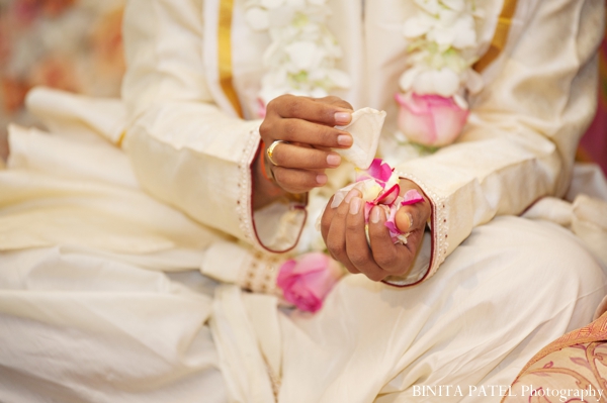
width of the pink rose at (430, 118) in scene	65 millimetres
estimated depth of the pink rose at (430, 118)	825 millimetres
